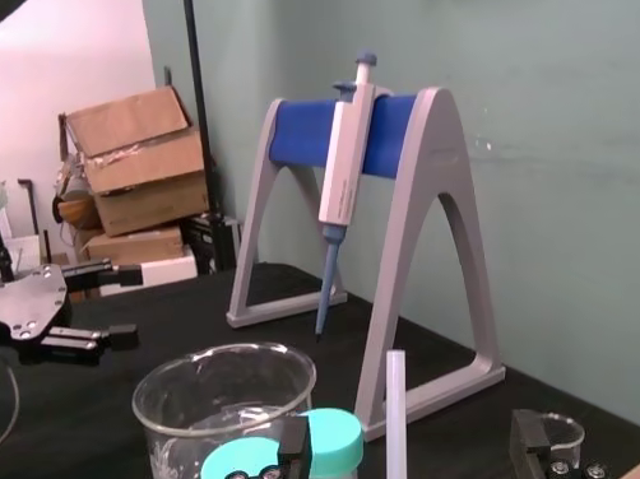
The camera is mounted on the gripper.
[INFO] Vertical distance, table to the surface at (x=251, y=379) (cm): 10.2
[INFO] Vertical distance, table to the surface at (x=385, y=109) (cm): 25.7
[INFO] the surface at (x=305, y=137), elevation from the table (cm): 23.0
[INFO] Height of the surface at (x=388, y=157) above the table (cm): 21.9
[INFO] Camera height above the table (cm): 25.9
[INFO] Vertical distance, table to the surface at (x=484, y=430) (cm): 0.0
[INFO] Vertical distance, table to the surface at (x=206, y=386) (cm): 10.2
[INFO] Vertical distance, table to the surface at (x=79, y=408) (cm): 0.0
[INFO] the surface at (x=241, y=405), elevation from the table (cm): 8.8
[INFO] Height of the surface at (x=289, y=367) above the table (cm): 11.2
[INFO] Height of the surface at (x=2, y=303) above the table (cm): 13.1
